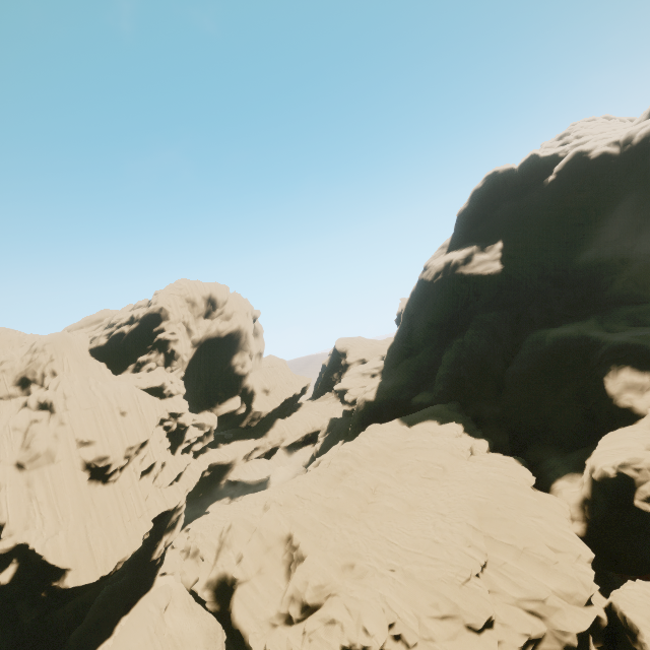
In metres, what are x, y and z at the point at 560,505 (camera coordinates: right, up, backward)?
(17.08, -13.10, -23.61)

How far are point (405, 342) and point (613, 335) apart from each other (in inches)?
1115

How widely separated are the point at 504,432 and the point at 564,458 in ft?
20.9

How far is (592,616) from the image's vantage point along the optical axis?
1596 cm

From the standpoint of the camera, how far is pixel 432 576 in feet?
61.9

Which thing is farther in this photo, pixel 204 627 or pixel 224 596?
pixel 204 627

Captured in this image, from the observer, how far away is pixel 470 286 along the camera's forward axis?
42.4 m

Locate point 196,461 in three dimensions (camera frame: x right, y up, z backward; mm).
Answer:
(-24905, -26480, -63000)

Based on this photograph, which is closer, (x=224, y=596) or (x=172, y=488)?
(x=224, y=596)

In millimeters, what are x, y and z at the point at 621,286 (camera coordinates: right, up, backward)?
(32367, 4164, -35531)

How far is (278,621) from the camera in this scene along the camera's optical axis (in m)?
21.2

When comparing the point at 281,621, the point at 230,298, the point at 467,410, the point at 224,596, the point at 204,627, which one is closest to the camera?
the point at 281,621

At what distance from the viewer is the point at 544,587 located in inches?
679

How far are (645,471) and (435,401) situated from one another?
2154cm

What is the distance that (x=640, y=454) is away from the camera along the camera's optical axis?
20.6 m

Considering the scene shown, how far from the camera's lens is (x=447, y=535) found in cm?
2078

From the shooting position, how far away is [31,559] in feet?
101

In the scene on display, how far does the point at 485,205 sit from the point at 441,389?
97.4 ft

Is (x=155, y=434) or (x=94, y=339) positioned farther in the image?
(x=94, y=339)

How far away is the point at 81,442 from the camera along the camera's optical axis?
4150 cm

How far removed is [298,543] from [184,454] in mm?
43429

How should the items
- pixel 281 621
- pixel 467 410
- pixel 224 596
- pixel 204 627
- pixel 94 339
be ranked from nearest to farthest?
pixel 281 621, pixel 224 596, pixel 467 410, pixel 204 627, pixel 94 339

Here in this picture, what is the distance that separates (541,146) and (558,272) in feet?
123
